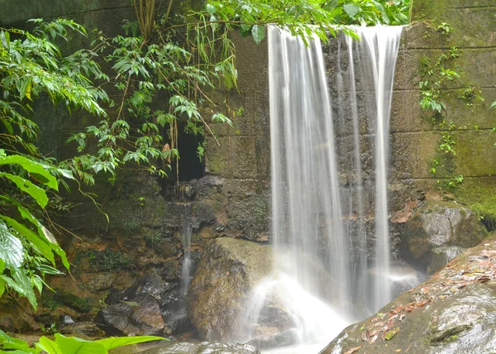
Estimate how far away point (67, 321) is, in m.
5.629
